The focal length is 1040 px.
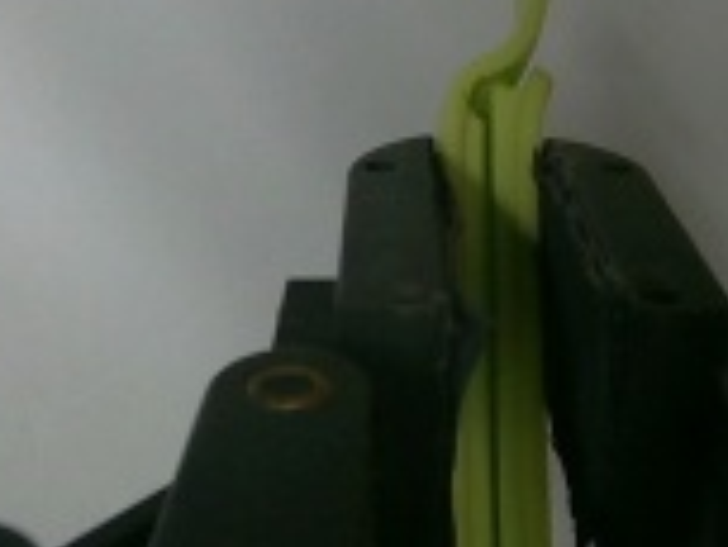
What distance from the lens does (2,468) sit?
15.7 centimetres

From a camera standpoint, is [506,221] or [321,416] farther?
[506,221]

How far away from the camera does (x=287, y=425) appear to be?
6.6 centimetres

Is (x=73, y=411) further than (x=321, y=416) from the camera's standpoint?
Yes

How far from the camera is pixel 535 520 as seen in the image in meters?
0.089

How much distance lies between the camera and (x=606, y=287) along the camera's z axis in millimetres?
77

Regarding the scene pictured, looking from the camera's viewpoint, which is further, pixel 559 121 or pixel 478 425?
pixel 559 121

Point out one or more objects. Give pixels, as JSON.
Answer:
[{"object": "green clip", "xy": [497, 311]}]

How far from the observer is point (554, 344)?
8.8cm

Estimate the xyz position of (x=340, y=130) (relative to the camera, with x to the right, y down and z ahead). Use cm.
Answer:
(-0.3, -2.1, 15.3)

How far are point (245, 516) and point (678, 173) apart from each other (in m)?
0.111

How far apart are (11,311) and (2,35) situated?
0.041 meters

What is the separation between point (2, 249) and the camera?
0.155 metres

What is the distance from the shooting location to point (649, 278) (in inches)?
3.02

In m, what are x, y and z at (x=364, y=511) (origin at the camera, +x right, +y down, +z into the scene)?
(0.000, 0.013, 0.060)

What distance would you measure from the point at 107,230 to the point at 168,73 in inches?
0.98

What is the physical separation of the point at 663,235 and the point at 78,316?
0.099m

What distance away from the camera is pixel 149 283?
0.509ft
